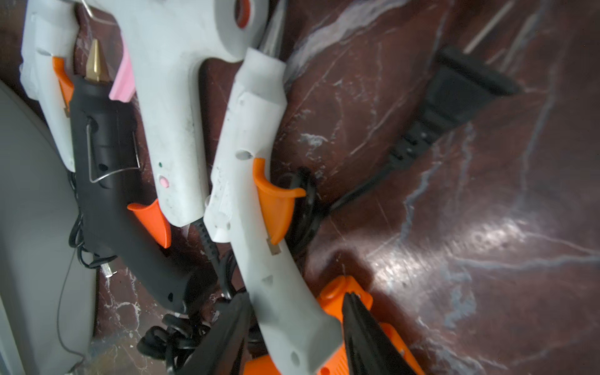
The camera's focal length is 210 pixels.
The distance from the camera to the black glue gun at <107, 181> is 16.5 cm.
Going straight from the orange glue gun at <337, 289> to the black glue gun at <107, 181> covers 18.6 cm.
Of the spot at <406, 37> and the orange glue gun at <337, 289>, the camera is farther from the orange glue gun at <337, 289>.
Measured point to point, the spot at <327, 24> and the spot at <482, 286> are 13.6 cm apart.
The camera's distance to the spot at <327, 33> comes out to 9.9 cm.
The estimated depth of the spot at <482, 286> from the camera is 9.9 cm.
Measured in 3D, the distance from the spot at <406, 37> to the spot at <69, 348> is 54.2 cm.
